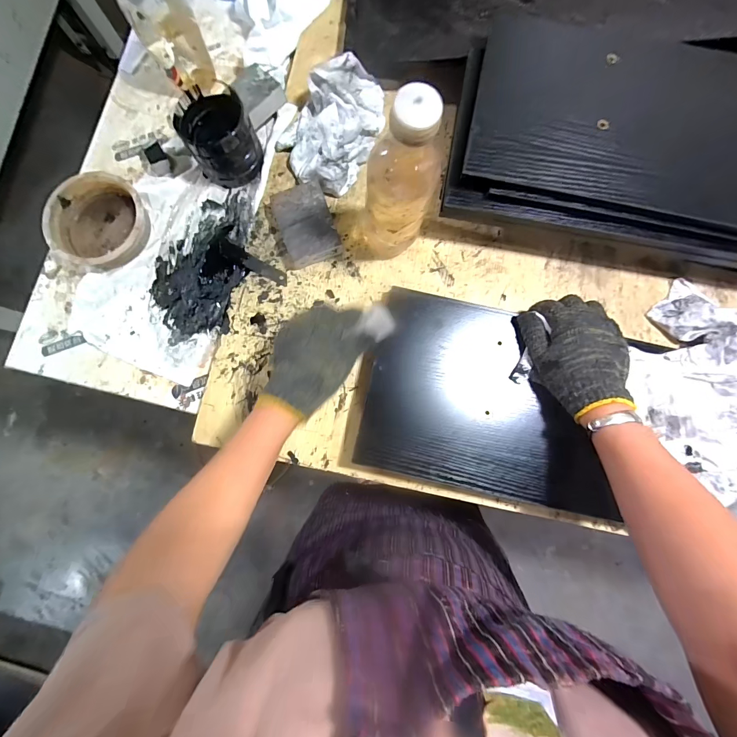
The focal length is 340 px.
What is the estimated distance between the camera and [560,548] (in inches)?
49.85

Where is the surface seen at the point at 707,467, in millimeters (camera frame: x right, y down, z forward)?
(373, 110, 377)

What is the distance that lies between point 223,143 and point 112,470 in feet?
4.800

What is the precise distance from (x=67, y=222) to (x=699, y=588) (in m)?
0.776

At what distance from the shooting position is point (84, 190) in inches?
18.82

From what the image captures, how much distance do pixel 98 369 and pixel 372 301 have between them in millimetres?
385

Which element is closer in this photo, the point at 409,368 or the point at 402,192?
the point at 402,192

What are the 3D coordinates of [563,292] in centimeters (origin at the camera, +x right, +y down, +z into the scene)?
(26.2, -10.2, 45.9)

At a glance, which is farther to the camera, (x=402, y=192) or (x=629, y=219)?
(x=629, y=219)

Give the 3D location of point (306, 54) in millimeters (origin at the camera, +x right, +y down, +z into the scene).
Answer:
(-94, -471, 514)

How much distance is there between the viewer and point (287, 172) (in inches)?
19.03

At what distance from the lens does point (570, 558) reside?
4.081ft

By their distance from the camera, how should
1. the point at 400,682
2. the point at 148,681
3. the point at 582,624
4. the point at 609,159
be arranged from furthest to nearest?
the point at 582,624, the point at 609,159, the point at 148,681, the point at 400,682

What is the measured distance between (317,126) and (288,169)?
6.8 centimetres

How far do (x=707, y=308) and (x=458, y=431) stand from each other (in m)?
0.351

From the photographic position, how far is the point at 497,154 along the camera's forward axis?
387 mm

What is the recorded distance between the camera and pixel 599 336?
0.369 metres

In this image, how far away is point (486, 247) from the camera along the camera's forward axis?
47.5cm

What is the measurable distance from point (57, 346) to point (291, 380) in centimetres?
37.9

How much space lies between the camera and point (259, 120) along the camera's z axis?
491mm

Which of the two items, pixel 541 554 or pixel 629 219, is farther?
pixel 541 554

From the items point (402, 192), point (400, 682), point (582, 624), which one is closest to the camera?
point (400, 682)

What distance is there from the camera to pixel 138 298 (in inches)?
18.68
